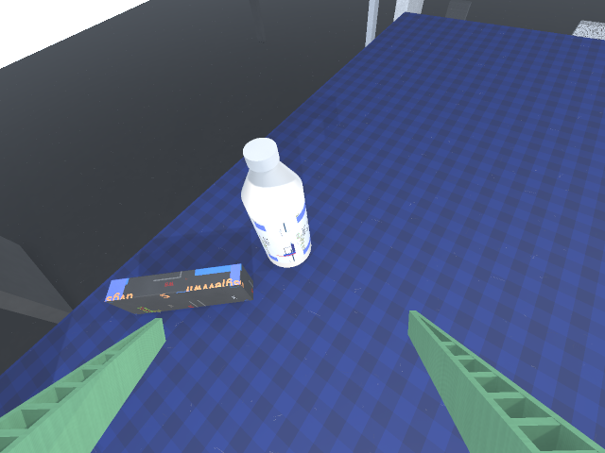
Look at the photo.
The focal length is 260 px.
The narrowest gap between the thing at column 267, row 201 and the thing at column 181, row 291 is 0.036 meters.
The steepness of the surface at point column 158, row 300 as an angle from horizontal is 90 deg.
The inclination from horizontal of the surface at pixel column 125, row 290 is 0 deg.
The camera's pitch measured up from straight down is 33 deg.
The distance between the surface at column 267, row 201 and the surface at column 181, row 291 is 0.146 meters.
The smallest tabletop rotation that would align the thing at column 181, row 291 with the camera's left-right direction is 5 deg.
